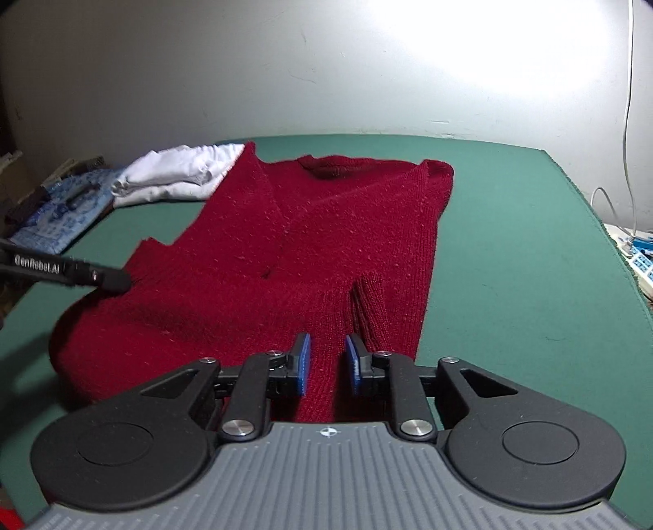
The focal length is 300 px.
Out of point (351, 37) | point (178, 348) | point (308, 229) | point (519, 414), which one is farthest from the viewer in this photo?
point (351, 37)

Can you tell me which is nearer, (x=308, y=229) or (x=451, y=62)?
(x=308, y=229)

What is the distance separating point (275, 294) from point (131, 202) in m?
0.429

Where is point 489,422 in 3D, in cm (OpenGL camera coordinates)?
(3.6, -3.4, -5.3)

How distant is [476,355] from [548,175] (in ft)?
1.351

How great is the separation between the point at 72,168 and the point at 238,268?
1172 mm

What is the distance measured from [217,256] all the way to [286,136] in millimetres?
476

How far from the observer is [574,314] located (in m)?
0.189

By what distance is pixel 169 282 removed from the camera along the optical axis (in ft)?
0.665

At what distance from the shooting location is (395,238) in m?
0.255

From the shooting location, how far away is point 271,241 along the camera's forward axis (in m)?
0.279

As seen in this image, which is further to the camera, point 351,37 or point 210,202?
point 351,37

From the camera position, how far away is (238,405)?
0.064 meters

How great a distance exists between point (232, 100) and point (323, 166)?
40.2 cm

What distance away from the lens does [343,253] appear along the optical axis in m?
0.245

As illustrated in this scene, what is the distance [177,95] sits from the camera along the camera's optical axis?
0.647 m

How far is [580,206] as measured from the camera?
0.320 metres

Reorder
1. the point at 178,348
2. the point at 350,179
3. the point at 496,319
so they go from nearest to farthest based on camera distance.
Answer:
1. the point at 178,348
2. the point at 496,319
3. the point at 350,179

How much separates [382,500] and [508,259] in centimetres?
27.4

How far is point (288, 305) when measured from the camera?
6.82 inches

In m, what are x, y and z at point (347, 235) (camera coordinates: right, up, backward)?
(0.020, 0.026, -0.262)

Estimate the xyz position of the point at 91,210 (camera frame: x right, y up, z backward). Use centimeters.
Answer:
(-51.4, 12.0, -52.0)
